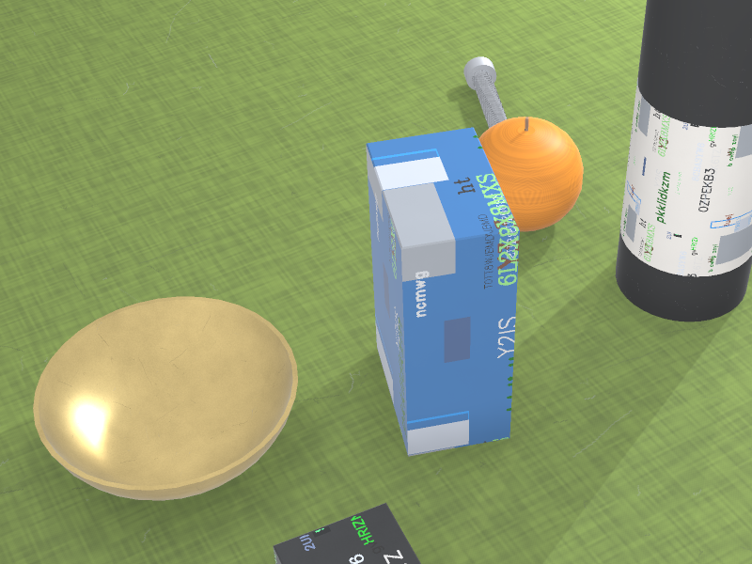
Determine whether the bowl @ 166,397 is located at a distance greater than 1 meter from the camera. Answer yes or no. no
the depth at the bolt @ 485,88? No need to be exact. ~1.02 meters
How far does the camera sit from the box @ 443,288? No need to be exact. ~0.68 meters
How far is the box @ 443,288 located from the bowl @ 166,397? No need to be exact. ~0.22 meters
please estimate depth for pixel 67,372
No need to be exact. ~0.78 meters
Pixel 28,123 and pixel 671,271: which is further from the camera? pixel 28,123
